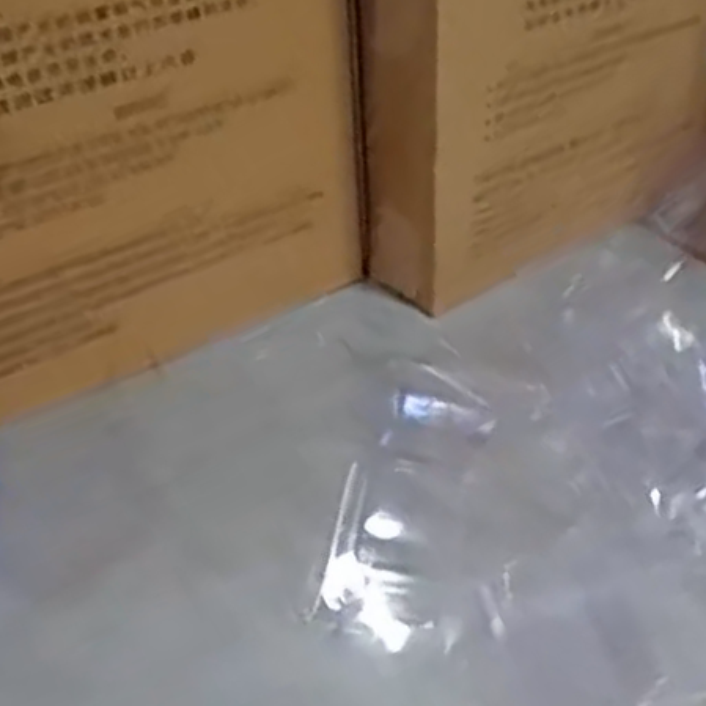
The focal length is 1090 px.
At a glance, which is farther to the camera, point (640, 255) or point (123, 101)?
point (640, 255)

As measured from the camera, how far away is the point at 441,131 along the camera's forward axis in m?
0.656

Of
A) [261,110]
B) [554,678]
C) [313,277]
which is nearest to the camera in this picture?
[554,678]

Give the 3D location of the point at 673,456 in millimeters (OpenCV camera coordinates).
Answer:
(177, 57, 593)

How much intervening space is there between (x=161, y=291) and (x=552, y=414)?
0.815ft

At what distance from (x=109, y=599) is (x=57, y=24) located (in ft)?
0.932

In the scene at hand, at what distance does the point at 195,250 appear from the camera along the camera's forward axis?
679 mm

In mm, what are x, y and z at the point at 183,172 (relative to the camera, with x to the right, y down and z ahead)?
(-98, -106, 648)

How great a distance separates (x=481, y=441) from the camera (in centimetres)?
62.0

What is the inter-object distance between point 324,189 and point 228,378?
0.450 ft

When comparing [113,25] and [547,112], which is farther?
[547,112]

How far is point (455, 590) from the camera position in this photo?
1.798 feet

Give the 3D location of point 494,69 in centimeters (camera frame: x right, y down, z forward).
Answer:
(8.6, -17.1, 64.9)

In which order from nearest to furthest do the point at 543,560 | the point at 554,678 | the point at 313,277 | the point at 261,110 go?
the point at 554,678, the point at 543,560, the point at 261,110, the point at 313,277

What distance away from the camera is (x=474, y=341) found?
704 mm

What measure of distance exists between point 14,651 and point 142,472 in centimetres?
12.9

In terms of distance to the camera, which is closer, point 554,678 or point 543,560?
point 554,678

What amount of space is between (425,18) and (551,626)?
0.337 metres

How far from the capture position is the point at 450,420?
0.640 metres

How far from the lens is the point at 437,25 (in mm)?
603

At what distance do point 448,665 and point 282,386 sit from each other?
0.217 meters

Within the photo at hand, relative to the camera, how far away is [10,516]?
61.1cm

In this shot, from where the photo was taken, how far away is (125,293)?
665 millimetres
